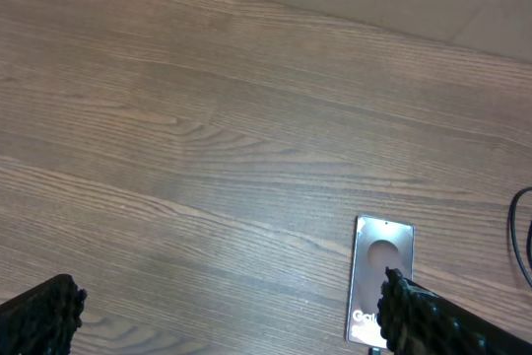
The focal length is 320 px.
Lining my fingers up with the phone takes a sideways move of 20.5 cm to the right.
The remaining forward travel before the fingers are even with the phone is 28.3 cm.
